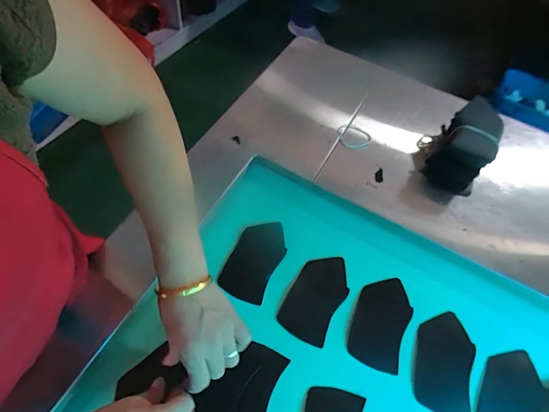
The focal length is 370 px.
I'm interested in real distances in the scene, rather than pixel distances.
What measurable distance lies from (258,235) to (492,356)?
0.364 metres

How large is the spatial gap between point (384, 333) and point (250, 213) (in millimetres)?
263

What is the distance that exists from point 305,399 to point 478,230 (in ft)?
1.192

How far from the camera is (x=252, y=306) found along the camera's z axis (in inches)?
20.14

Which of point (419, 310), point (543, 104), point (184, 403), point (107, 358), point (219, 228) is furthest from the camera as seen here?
point (543, 104)

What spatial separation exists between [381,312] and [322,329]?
0.089 metres

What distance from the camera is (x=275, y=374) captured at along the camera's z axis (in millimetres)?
452

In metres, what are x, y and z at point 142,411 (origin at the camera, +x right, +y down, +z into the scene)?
(-0.129, 0.201, 0.360)

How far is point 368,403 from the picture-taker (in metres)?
0.458

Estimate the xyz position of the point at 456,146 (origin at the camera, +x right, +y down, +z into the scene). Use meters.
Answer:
(0.285, -0.093, 0.577)

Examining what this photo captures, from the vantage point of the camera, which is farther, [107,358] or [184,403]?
[107,358]

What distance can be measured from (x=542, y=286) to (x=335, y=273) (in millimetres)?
312

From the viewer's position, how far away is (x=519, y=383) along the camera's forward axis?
0.486 m

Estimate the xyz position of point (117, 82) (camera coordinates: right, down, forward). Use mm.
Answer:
(-143, -112, 335)

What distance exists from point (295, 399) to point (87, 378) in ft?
0.833

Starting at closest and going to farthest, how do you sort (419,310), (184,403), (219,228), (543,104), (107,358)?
(184,403)
(107,358)
(419,310)
(219,228)
(543,104)

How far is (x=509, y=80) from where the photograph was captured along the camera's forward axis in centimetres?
150.2

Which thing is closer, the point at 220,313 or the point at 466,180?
the point at 220,313

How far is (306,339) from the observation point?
496 millimetres

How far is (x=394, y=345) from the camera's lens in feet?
1.631

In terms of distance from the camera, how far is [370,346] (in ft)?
1.630

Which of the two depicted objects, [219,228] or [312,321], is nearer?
[312,321]

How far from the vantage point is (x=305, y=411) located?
452 millimetres
